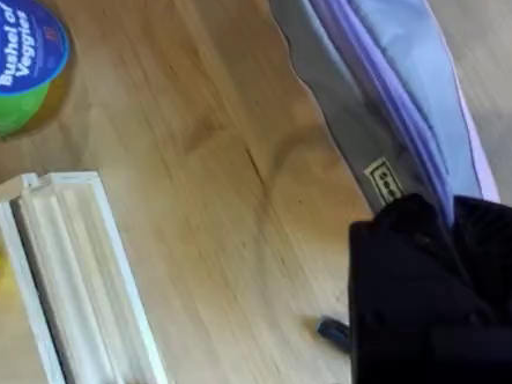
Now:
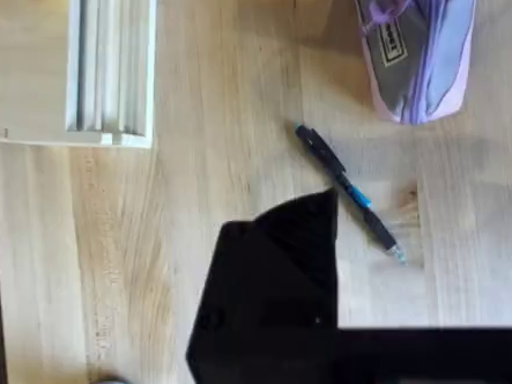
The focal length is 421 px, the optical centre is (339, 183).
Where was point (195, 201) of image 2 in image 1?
out of view
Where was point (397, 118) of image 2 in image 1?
hidden
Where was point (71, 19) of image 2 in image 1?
[29, 310]
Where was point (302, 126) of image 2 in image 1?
[323, 324]
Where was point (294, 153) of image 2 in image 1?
[326, 353]
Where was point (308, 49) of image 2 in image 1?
[295, 226]
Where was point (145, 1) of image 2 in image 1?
[105, 238]
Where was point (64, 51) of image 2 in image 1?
[34, 348]
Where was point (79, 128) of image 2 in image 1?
out of view
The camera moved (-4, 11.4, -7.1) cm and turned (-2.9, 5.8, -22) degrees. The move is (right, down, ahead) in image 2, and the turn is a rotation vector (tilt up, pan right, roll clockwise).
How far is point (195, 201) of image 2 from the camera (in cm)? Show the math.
Match in image 1: out of view, so can't triangulate
Estimated depth ~ 38.3 cm
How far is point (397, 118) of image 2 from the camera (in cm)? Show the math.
Match in image 1: hidden, so can't triangulate
Estimated depth ~ 33.8 cm
